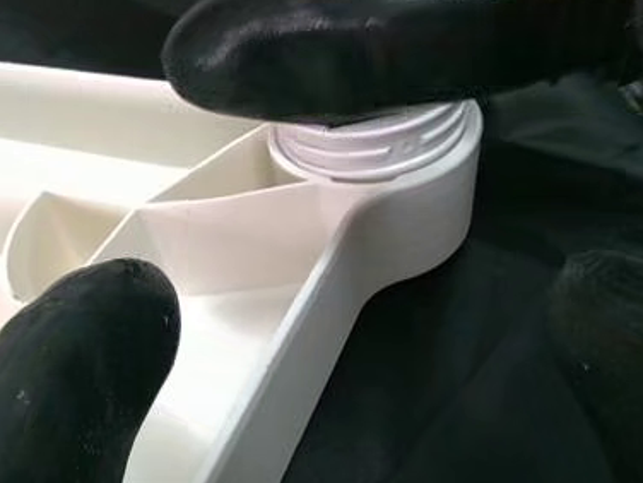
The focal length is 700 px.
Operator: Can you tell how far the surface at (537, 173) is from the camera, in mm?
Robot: 194 millimetres
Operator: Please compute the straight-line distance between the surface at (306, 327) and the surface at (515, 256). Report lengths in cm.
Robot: 6.9 centimetres
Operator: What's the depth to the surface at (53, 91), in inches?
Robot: 8.7 inches
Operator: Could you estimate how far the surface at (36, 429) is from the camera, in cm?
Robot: 6.1 centimetres
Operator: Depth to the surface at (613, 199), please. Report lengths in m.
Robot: 0.186 metres
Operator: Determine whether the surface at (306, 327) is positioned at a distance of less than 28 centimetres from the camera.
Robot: Yes
